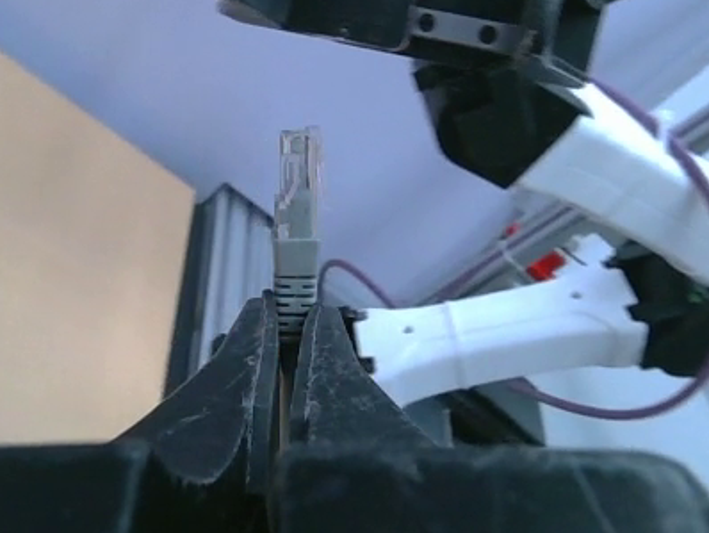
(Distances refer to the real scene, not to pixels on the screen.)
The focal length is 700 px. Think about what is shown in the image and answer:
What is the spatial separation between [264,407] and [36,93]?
2.063 feet

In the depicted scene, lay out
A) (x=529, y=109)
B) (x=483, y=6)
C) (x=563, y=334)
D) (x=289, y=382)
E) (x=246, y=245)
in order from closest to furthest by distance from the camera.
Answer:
(x=289, y=382) < (x=483, y=6) < (x=529, y=109) < (x=563, y=334) < (x=246, y=245)

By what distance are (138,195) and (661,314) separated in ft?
1.521

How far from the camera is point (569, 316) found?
19.09 inches

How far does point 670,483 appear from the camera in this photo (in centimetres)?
3.3

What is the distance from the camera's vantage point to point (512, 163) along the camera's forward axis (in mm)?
348

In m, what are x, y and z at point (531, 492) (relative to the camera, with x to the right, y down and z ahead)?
(0.008, 0.010, 0.033)

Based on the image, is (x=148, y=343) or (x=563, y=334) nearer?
(x=563, y=334)

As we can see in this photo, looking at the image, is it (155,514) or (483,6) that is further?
(483,6)

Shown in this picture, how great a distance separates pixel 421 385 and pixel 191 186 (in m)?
0.395

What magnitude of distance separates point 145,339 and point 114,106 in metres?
0.267

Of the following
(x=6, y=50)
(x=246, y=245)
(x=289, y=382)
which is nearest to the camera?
(x=289, y=382)

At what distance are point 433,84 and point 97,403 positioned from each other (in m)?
0.337

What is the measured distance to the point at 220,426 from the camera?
81mm

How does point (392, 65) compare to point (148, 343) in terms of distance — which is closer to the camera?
point (148, 343)

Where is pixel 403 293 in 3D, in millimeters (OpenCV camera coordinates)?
(64, 35, 938)

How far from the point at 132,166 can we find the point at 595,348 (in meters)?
0.457

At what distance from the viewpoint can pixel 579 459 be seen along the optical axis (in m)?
0.034

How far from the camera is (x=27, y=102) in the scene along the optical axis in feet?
1.993

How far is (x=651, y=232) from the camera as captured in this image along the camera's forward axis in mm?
419

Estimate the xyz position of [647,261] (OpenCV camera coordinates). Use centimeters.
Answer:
(19.8, -0.4, 48.0)

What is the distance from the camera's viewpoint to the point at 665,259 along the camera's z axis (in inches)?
18.49

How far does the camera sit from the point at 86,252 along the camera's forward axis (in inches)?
22.23
